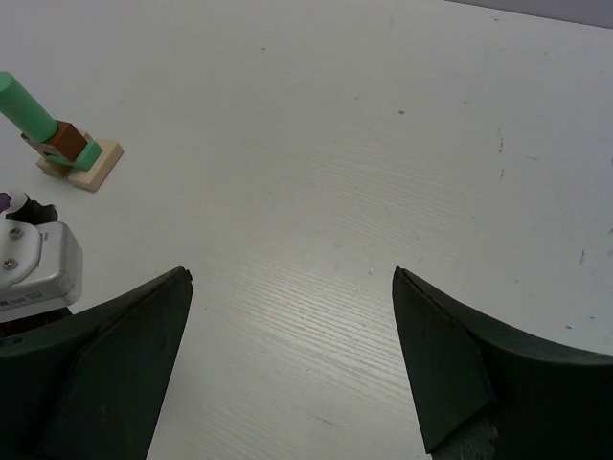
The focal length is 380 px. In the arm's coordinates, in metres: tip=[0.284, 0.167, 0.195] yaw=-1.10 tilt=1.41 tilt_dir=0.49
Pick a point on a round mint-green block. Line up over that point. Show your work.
Round mint-green block: at (20, 107)
Where the gripper would land: (319, 365)
Gap right in the picture ≈ -0.262 m
Gap up in the picture ≈ 0.205 m
Picture right, in the arm's axes = (cos(yaw), sin(yaw)) = (cos(-1.10), sin(-1.10)) = (0.454, -0.891)
Picture up, in the arm's axes = (-sin(yaw), cos(yaw)) = (0.891, 0.454)
Move = gap right · picture right + gap up · picture up = -0.262 · (0.454, -0.891) + 0.205 · (0.891, 0.454) = (0.064, 0.327) m
Target = tip + move = (0.284, 0.167) + (0.064, 0.327) = (0.348, 0.494) m
Distance to move = √(0.064² + 0.327²) = 0.333 m
Lined up already (within 0.02 m)? 0.333 ≥ 0.02, so no
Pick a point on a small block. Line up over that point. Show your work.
Small block: at (90, 179)
Where the gripper would land: (319, 365)
Gap right in the picture ≈ -0.243 m
Gap up in the picture ≈ 0.189 m
Picture right, in the arm's axes = (cos(yaw), sin(yaw)) = (cos(-1.10), sin(-1.10)) = (0.454, -0.891)
Picture up, in the arm's axes = (-sin(yaw), cos(yaw)) = (0.891, 0.454)
Move = gap right · picture right + gap up · picture up = -0.243 · (0.454, -0.891) + 0.189 · (0.891, 0.454) = (0.058, 0.302) m
Target = tip + move = (0.284, 0.167) + (0.058, 0.302) = (0.342, 0.469) m
Distance to move = √(0.058² + 0.302²) = 0.308 m
Lined up already (within 0.02 m)? 0.308 ≥ 0.02, so no
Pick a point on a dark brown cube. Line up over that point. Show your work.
Dark brown cube: at (67, 143)
Where the gripper would land: (319, 365)
Gap right in the picture ≈ -0.253 m
Gap up in the picture ≈ 0.209 m
Picture right, in the arm's axes = (cos(yaw), sin(yaw)) = (cos(-1.10), sin(-1.10)) = (0.454, -0.891)
Picture up, in the arm's axes = (-sin(yaw), cos(yaw)) = (0.891, 0.454)
Move = gap right · picture right + gap up · picture up = -0.253 · (0.454, -0.891) + 0.209 · (0.891, 0.454) = (0.071, 0.320) m
Target = tip + move = (0.284, 0.167) + (0.071, 0.320) = (0.355, 0.487) m
Distance to move = √(0.071² + 0.320²) = 0.328 m
Lined up already (within 0.02 m)? 0.328 ≥ 0.02, so no
